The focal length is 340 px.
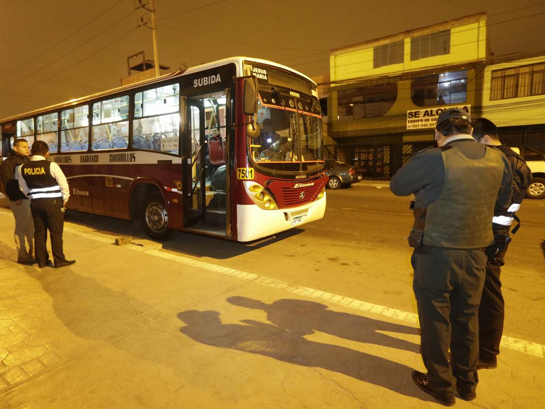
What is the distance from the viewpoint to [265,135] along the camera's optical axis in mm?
5625

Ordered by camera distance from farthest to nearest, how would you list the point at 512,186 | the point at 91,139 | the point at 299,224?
the point at 91,139, the point at 299,224, the point at 512,186

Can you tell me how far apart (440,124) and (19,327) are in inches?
177

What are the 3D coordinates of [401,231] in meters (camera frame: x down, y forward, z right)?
(0.62, 7.89, 2.98)

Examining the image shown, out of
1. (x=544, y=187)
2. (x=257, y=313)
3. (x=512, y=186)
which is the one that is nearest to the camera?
(x=512, y=186)

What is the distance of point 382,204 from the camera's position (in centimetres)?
1206

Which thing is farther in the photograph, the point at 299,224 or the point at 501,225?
the point at 299,224

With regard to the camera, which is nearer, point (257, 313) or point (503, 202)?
point (503, 202)

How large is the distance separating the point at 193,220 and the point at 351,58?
960 inches

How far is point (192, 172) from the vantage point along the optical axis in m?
6.27

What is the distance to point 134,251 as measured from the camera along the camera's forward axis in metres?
6.25

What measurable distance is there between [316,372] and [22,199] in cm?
542

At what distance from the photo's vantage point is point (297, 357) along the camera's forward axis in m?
3.01

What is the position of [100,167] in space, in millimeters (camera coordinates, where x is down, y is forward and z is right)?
(-911, 8195, -4286)

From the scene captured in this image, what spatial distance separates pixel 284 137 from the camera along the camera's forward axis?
591cm

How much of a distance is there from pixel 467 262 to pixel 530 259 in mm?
4652

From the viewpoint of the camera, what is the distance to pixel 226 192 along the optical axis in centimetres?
553

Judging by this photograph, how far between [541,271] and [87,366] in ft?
20.4

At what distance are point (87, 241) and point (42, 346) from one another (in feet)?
13.5

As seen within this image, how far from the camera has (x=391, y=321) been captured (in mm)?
3661

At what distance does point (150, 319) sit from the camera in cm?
369

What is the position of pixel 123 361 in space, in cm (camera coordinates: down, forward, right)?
(139, 293, -132)

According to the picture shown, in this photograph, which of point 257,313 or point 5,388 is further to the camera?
point 257,313
